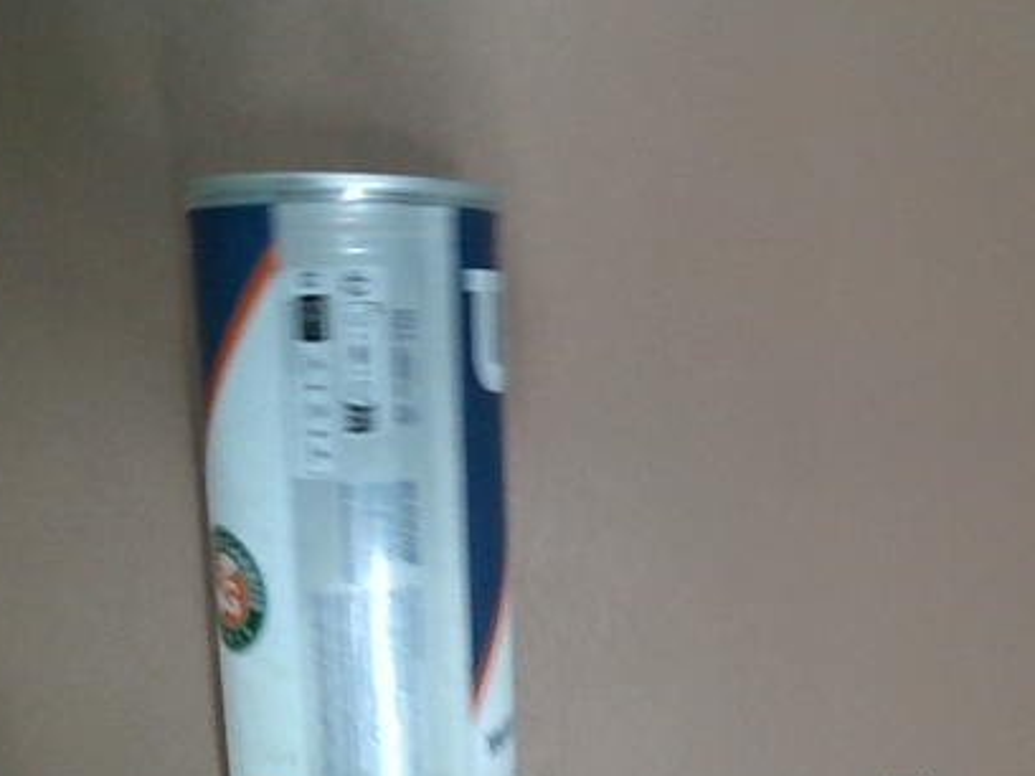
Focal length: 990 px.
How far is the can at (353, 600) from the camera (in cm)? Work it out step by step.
Physical size ~ 6.9 cm
Edge pixels: (214, 610), (505, 591)
Apparent size = sqrt((505 - 214)**2 + (610 - 591)**2) = 292 px
Distance = focal length * physical size / apparent size = 990 * 6.9 / 292 = 23.4 cm
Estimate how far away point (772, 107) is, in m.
0.306
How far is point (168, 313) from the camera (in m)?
0.265
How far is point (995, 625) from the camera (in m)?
0.361
